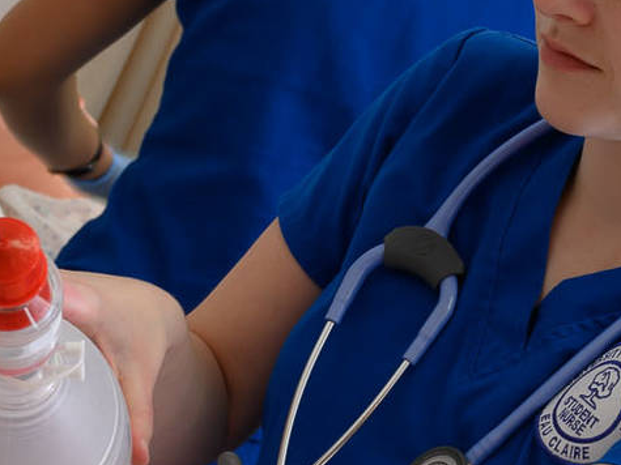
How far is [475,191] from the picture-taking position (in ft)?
4.30

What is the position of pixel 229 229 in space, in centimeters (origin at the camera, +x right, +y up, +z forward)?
(-8, 0, 169)

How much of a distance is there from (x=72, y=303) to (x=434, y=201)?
12.6 inches

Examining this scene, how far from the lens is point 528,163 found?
1305 mm

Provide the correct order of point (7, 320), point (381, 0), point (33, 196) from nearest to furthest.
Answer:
1. point (7, 320)
2. point (381, 0)
3. point (33, 196)

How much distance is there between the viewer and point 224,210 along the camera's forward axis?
5.53 ft

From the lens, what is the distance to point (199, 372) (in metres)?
1.34

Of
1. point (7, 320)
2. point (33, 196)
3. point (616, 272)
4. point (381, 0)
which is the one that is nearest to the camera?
point (7, 320)

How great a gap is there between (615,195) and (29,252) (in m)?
0.48

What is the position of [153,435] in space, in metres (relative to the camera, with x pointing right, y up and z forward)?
(-0.12, -0.16, 1.30)

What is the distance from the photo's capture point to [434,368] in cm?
123

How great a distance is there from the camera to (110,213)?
5.70ft

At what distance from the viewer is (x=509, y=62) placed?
1342 mm

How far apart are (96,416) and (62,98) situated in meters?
0.80

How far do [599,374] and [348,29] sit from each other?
2.05 ft

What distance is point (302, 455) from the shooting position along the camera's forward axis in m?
1.26

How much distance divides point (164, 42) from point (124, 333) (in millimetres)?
1941

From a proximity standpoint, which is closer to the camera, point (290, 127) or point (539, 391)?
point (539, 391)

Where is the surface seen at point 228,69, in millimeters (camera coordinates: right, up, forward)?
(-85, 171, 1668)

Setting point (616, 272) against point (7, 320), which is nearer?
point (7, 320)

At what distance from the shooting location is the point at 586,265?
1218 mm

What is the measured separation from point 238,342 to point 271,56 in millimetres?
383
